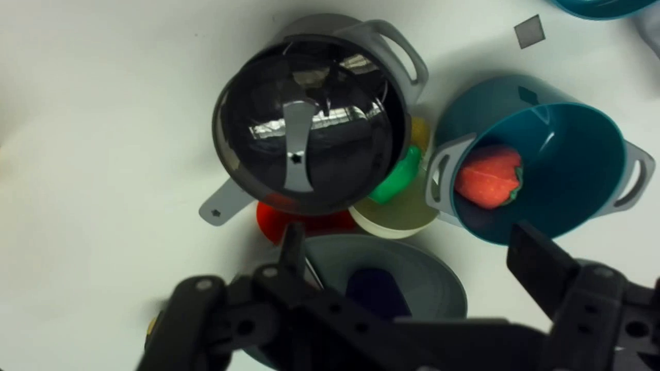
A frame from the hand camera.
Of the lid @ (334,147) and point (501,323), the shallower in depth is point (501,323).
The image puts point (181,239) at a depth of 0.394 m.
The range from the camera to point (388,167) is 0.241 m.
